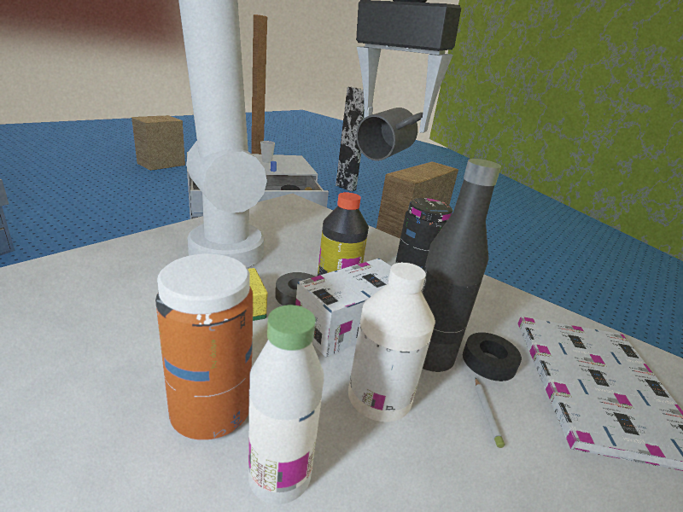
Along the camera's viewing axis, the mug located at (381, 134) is 75cm out.
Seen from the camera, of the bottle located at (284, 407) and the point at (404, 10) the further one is the point at (404, 10).
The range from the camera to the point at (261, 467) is 29cm.
